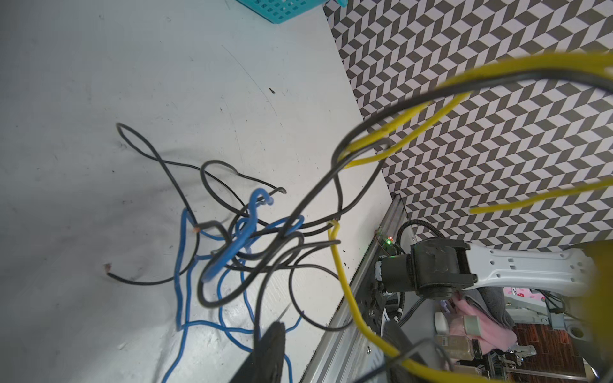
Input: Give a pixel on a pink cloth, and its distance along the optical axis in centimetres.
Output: [484, 321], 56.1 centimeters
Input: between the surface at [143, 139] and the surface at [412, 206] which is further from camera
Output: The surface at [412, 206]
